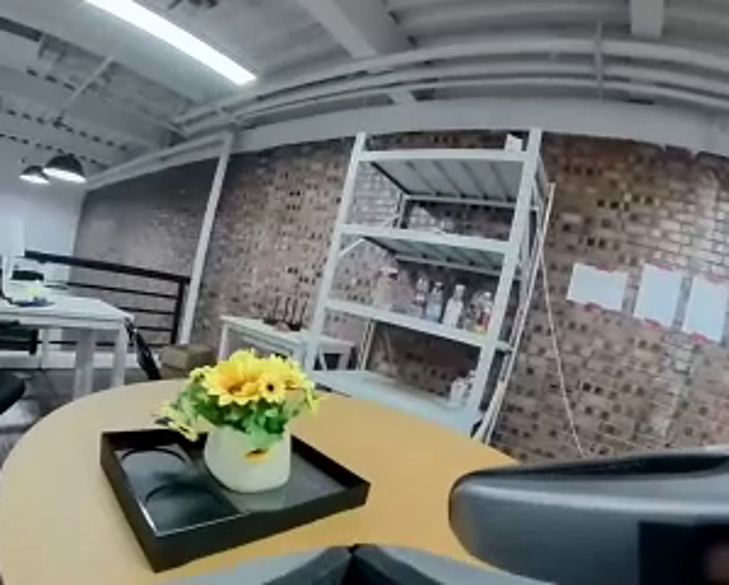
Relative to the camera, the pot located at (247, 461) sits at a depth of 0.41 m.
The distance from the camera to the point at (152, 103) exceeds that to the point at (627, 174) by 1.71 m.
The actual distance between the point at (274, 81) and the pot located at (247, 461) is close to 3.30 m.
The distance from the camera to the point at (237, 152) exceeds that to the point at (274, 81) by 0.88 m.
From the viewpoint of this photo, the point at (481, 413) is 1.96 m away.
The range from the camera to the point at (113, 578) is 0.22 m.
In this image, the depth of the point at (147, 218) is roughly 4.79 m.
